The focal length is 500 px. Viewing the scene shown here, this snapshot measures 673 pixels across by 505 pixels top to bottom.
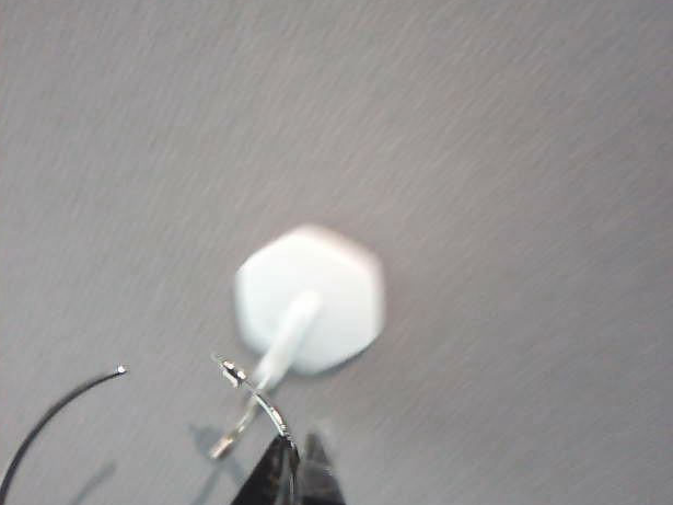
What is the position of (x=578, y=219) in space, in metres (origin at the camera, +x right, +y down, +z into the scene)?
(0.045, -0.006, 0.093)

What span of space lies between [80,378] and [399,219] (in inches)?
3.23

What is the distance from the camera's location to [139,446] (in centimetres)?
11.9

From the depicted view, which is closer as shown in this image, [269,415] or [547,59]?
[547,59]

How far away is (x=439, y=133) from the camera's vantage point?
93 millimetres

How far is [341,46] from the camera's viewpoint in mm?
92

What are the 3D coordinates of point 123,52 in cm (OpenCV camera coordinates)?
(-4.1, -3.9, 9.8)

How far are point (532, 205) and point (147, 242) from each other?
0.08 metres

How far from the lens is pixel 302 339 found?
0.339 feet

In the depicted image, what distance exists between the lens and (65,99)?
0.333 feet

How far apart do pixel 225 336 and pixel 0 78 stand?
0.07 m

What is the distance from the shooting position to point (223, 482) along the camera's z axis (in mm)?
118

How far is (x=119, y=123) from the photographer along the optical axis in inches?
3.99

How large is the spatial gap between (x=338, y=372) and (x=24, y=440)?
8.1 centimetres

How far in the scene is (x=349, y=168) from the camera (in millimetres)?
97

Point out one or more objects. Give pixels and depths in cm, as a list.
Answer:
- hook (310, 299): 10.1 cm
- earring (259, 401): 11.1 cm
